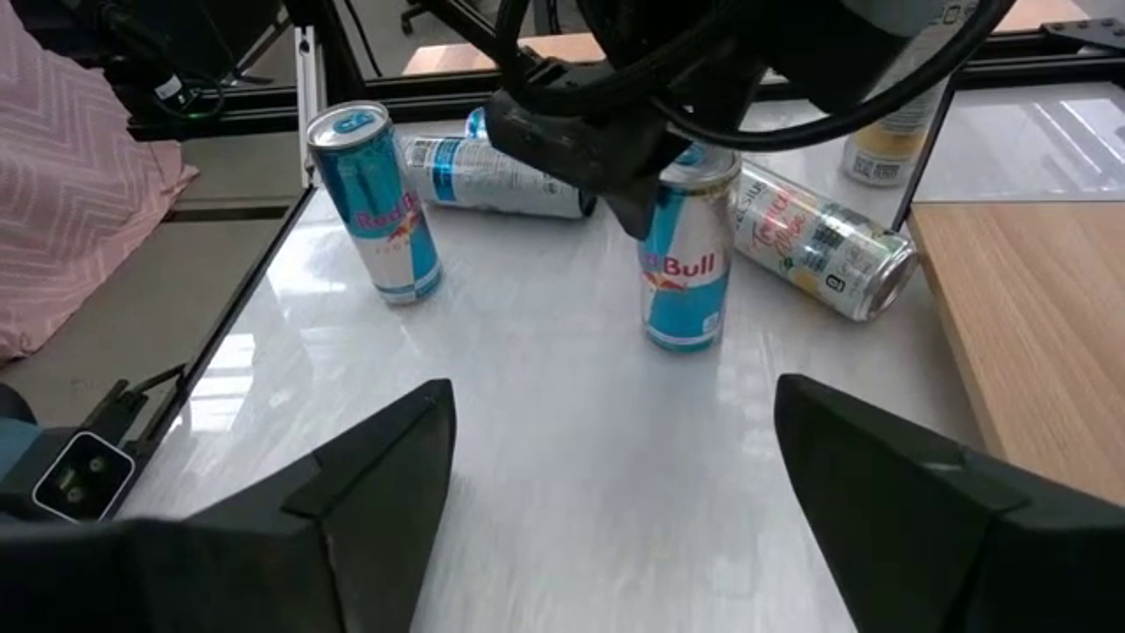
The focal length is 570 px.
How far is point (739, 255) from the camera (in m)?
0.41
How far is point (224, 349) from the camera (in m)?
0.42
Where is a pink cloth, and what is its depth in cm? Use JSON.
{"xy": [92, 183], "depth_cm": 185.2}
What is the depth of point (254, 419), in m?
0.37
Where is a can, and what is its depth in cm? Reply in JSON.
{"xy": [686, 247], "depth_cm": 29.3}
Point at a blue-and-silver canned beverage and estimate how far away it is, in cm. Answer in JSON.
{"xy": [354, 152], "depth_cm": 33.0}
